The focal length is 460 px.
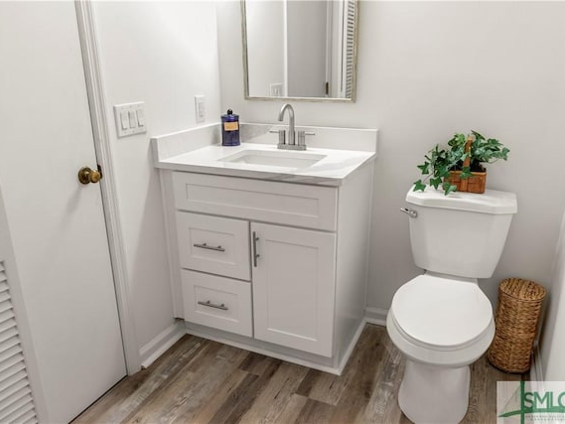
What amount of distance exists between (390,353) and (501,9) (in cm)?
151

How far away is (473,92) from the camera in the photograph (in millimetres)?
1907

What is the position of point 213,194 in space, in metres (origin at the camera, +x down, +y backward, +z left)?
(-0.07, -1.93, 0.29)

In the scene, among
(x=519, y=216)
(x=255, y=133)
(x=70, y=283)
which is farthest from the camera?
(x=255, y=133)

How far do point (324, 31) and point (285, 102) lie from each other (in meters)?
0.38

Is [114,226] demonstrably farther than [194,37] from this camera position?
No

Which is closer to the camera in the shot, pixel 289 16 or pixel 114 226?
pixel 114 226

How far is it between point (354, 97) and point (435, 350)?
1.15 meters

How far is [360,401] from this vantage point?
1.83 meters

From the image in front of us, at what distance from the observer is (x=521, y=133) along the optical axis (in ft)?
6.15

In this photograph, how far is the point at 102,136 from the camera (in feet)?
5.46

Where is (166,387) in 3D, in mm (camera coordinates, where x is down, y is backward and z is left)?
(730, -1914, 483)

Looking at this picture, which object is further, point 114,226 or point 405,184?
point 405,184

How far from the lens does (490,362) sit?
2028 mm

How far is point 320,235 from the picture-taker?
70.1 inches

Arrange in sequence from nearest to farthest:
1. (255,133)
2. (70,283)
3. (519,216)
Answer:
(70,283) < (519,216) < (255,133)

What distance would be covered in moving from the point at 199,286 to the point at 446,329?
1.09 m

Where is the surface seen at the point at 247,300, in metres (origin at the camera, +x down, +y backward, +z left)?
(0.39, -2.02, 0.15)

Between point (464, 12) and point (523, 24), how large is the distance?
23cm

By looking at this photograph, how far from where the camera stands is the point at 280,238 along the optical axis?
6.08ft

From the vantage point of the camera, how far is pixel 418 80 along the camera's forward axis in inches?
77.9

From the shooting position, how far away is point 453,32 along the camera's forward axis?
187 cm

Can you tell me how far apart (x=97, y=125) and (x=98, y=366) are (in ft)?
3.08
